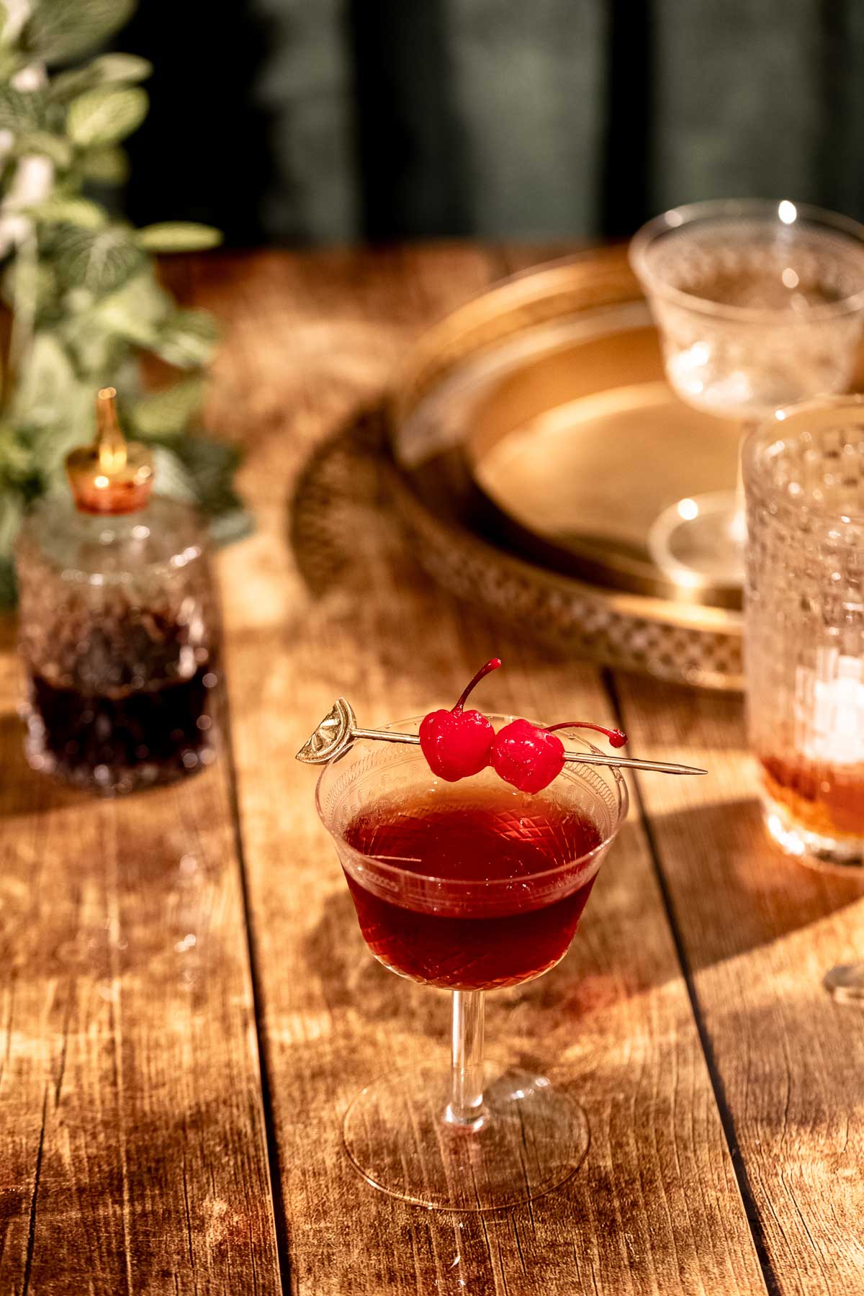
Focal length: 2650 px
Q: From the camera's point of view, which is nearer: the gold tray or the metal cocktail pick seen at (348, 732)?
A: That would be the metal cocktail pick.
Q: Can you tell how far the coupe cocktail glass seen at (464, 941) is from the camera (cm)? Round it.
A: 72 centimetres.
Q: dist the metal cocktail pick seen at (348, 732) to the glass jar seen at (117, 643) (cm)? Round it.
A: I get 17 centimetres.
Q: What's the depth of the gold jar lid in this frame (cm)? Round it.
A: About 86 centimetres.
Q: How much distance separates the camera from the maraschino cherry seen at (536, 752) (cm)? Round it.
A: Estimated at 73 centimetres.
